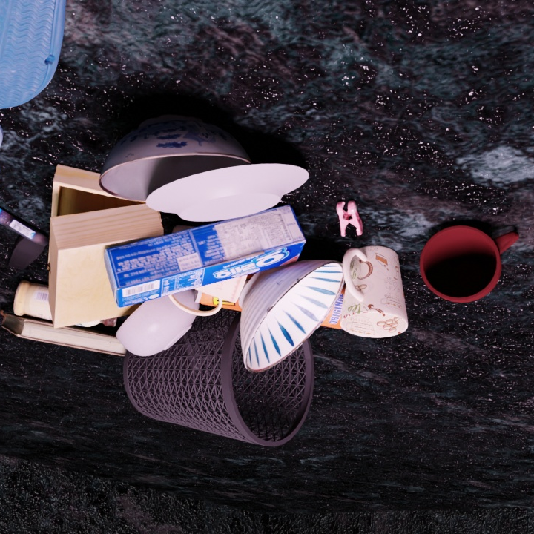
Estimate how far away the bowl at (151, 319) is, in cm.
98.8
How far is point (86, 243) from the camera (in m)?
0.819
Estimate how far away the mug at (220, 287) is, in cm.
86.3
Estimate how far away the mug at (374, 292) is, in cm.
84.5
